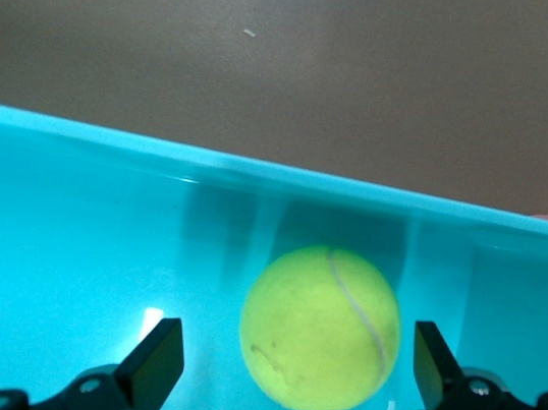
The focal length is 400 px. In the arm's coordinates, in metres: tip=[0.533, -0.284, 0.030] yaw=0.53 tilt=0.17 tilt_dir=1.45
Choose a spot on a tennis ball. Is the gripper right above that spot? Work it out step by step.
Tennis ball: pixel (320, 323)
Where the gripper would land: (302, 330)
Gap right in the picture: about 0.006 m
Gap up in the picture: about 0.009 m
Picture right, in the arm's axes = (cos(yaw), sin(yaw)) = (cos(0.53), sin(0.53)) = (0.863, 0.506)
Picture up, in the arm's axes = (-sin(yaw), cos(yaw)) = (-0.506, 0.863)
Move = gap right * picture right + gap up * picture up = 0.006 * (0.863, 0.506) + 0.009 * (-0.506, 0.863) = (0.001, 0.011) m
New position = tip + move = (0.533, -0.284) + (0.001, 0.011) = (0.534, -0.273) m
Distance to move = sqrt(0.001^2 + 0.011^2) = 0.011 m
Lined up (within 0.02 m)? 0.011 < 0.02, so yes
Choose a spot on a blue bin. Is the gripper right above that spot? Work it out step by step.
Blue bin: pixel (125, 226)
Where the gripper would land: (302, 330)
Gap right in the picture: about -0.082 m
Gap up in the picture: about 0.042 m
Picture right, in the arm's axes = (cos(yaw), sin(yaw)) = (cos(0.53), sin(0.53)) = (0.863, 0.506)
Picture up, in the arm's axes = (-sin(yaw), cos(yaw)) = (-0.506, 0.863)
Move = gap right * picture right + gap up * picture up = -0.082 * (0.863, 0.506) + 0.042 * (-0.506, 0.863) = (-0.092, -0.005) m
New position = tip + move = (0.533, -0.284) + (-0.092, -0.005) = (0.441, -0.289) m
Distance to move = sqrt((-0.092)^2 + (-0.005)^2) = 0.092 m
Lined up (within 0.02 m)? 0.092 >= 0.02, so no
